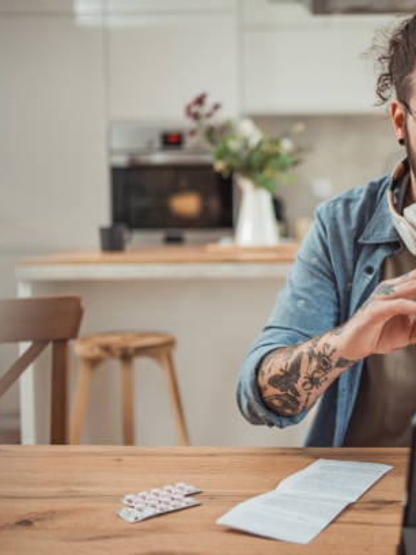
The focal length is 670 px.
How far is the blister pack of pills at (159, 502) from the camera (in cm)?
87.5
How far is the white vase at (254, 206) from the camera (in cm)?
283.2
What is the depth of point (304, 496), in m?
0.88
